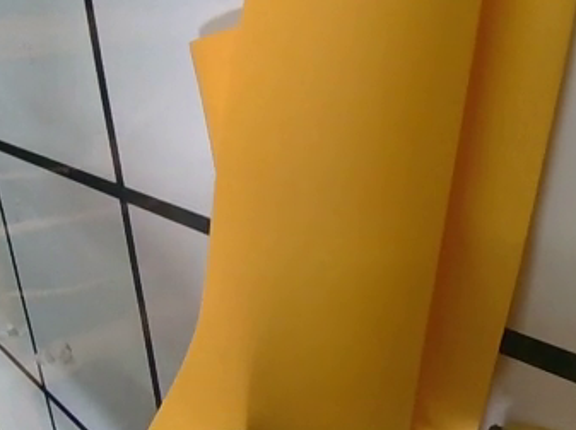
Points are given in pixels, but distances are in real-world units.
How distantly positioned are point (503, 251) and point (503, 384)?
21 millimetres

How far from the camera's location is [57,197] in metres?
0.200

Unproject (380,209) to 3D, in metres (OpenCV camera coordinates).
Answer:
(0.011, -0.001, 0.076)

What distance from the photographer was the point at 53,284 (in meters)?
0.225

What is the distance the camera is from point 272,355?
0.089m

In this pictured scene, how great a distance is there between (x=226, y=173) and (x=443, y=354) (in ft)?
0.123

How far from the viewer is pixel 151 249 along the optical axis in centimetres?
16.1

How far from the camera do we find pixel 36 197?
0.214 meters

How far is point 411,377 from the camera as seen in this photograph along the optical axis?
0.086m

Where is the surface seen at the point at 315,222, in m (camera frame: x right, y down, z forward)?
(0.003, 0.001, 0.080)

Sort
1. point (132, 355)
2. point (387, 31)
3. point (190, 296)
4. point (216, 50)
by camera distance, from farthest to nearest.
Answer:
1. point (132, 355)
2. point (190, 296)
3. point (216, 50)
4. point (387, 31)

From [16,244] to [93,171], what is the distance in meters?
0.087

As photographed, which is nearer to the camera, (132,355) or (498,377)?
(498,377)

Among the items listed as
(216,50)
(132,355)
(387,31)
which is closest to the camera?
(387,31)

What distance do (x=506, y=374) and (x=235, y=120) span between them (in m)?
0.048

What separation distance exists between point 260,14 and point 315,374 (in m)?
0.045

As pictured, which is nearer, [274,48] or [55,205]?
[274,48]

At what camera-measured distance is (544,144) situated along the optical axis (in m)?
0.072

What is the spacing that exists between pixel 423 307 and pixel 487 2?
3.7cm

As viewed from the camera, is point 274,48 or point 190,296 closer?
point 274,48

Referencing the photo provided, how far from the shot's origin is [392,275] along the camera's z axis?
79mm

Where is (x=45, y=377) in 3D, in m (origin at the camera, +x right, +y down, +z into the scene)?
(-0.091, 0.062, 0.265)

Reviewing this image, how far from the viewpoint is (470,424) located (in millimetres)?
89
